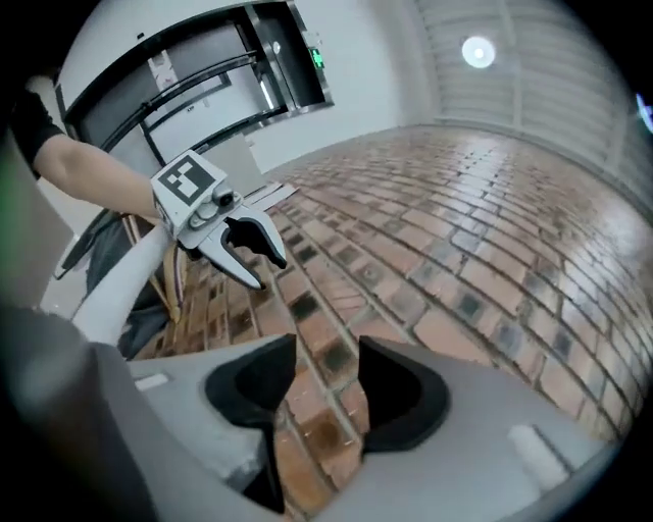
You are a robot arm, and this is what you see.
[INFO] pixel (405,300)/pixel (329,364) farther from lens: pixel (405,300)
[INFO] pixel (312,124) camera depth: 169cm
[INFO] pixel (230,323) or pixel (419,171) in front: pixel (230,323)
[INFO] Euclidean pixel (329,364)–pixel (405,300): 14cm
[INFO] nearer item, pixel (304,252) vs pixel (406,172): pixel (304,252)
